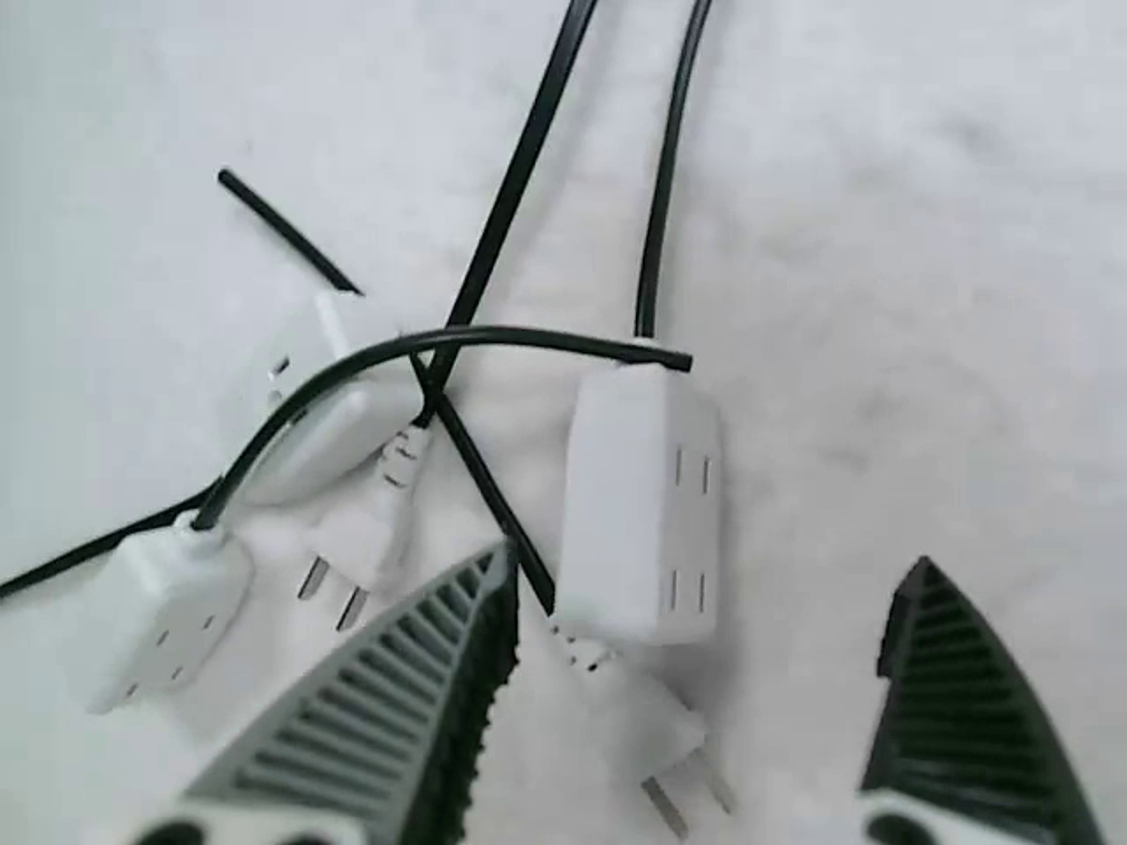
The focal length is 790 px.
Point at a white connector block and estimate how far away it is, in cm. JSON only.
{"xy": [640, 553], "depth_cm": 15.3}
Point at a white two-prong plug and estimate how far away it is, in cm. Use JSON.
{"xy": [647, 731], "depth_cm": 18.6}
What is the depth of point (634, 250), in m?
0.180
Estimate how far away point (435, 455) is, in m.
0.202
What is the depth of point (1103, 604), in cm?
15.2
